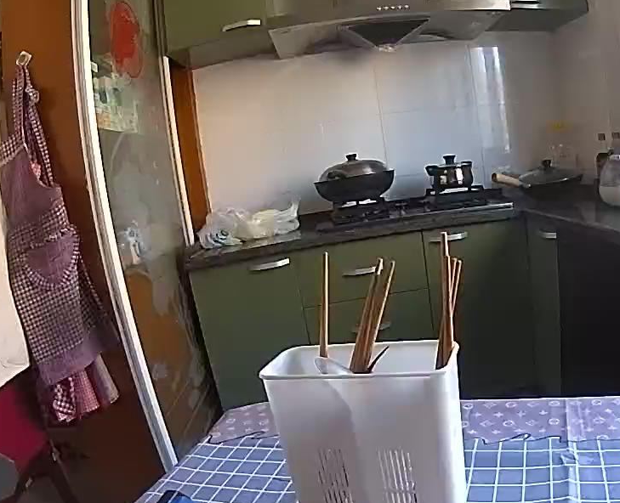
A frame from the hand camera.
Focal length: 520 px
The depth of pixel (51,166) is 1.36 m.
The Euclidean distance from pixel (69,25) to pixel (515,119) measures 1.95 m.
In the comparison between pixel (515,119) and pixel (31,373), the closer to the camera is pixel (31,373).
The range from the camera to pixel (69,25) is 1.28 m.
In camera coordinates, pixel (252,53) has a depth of 2.27 m.
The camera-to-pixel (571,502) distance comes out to 0.36 m.
